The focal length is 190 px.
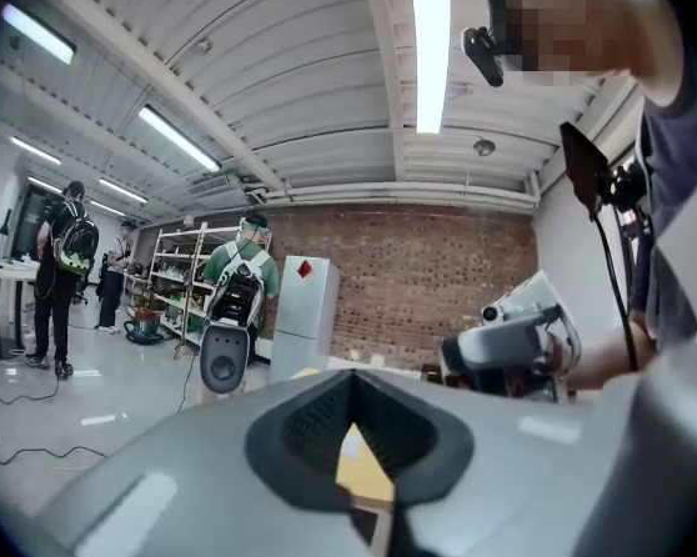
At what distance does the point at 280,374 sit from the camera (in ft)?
5.96

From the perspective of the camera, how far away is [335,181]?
103.65 inches

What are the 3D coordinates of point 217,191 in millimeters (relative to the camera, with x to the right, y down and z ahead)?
(-2156, -1428, 2561)

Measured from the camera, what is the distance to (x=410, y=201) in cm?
226.2

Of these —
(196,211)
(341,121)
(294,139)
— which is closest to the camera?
(341,121)

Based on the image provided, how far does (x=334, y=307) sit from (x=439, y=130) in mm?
2071

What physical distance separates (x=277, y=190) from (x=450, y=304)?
9.504ft

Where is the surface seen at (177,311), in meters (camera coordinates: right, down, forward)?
(-2.862, 0.572, 2.499)

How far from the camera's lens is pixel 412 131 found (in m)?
1.44

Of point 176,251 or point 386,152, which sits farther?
point 176,251

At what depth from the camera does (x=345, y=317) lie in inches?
91.58

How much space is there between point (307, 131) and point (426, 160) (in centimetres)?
140.9

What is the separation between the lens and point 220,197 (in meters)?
2.73

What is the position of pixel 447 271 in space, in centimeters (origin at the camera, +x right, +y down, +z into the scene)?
(117.7, -7.9, 207.5)

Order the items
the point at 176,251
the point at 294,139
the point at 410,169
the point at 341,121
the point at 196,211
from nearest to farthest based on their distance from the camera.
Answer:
1. the point at 341,121
2. the point at 294,139
3. the point at 410,169
4. the point at 176,251
5. the point at 196,211

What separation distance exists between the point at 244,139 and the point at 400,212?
2.22 m

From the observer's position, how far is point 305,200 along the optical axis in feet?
8.27

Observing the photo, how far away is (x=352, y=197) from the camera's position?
2.34 metres

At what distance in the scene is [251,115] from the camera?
1473mm

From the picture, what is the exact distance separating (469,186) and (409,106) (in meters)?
1.06

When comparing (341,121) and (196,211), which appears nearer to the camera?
(341,121)

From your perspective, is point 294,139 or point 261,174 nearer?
point 294,139

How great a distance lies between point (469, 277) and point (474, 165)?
1366mm
